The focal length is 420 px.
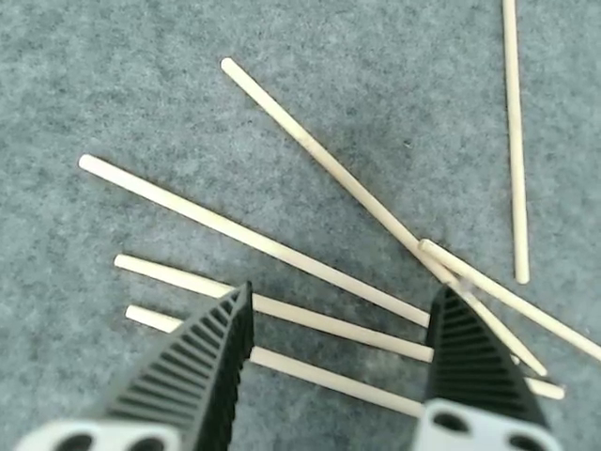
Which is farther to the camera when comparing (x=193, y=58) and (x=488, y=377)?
(x=193, y=58)

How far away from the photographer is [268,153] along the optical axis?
160 mm

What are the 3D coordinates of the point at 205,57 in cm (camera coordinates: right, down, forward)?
(-3.5, -6.6, 16.1)

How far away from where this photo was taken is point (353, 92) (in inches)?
6.71

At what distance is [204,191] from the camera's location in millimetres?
154

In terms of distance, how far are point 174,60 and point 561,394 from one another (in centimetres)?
19.6

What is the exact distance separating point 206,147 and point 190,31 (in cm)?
4.6

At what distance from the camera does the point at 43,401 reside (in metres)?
0.134

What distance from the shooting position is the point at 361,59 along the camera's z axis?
6.83 inches

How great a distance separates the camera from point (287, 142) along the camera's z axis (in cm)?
16.2

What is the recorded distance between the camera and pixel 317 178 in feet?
0.531

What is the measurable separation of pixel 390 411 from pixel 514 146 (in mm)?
119

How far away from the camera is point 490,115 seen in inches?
7.08

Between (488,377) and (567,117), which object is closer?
(488,377)

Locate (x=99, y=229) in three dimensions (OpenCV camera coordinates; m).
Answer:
(-0.068, 0.000, 0.145)

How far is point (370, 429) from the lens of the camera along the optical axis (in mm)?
151

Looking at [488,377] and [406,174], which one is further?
[406,174]

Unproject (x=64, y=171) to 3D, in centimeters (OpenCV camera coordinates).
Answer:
(-8.0, -2.0, 14.6)

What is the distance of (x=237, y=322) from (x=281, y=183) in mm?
64

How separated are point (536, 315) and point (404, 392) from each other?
62 mm

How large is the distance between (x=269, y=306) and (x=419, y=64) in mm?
117
